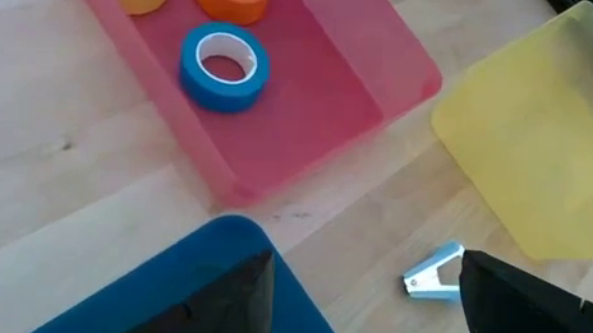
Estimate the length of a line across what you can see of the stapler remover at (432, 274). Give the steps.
Physical size ~ 3.6 cm
Edge pixels: (431, 299), (434, 250)
Size in pixels = sqrt((434 - 431)**2 + (299 - 250)**2) = 49 px
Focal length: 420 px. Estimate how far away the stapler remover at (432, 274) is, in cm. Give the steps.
Distance from the camera = focal length * physical size / size in pixels = 420 * 3.6 / 49 = 30.9 cm
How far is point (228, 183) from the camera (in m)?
0.23
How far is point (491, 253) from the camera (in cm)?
35.8
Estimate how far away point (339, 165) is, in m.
0.33
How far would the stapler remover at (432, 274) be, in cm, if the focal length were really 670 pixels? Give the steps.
Distance from the camera = focal length * physical size / size in pixels = 670 * 3.6 / 49 = 49.2 cm
